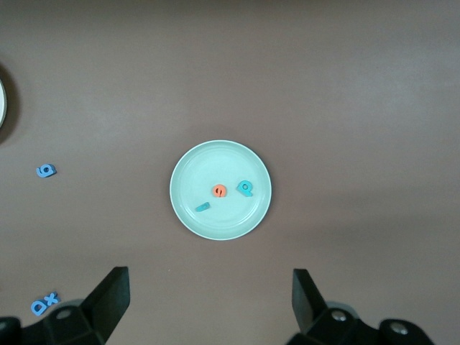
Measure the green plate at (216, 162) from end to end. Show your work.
Physical span: about 19.9 cm
Edge pixels: (169, 190), (271, 190)
Span in pixels = 271 - 169 = 102 px
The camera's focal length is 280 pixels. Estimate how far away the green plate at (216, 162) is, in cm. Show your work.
Depth = focal length * physical span / span in pixels = 280 * 19.9 / 102 = 54.6 cm
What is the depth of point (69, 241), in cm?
58.8
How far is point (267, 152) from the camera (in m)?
0.56
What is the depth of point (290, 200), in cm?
56.9
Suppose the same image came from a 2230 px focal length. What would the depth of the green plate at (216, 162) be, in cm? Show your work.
Depth = focal length * physical span / span in pixels = 2230 * 19.9 / 102 = 435.1 cm
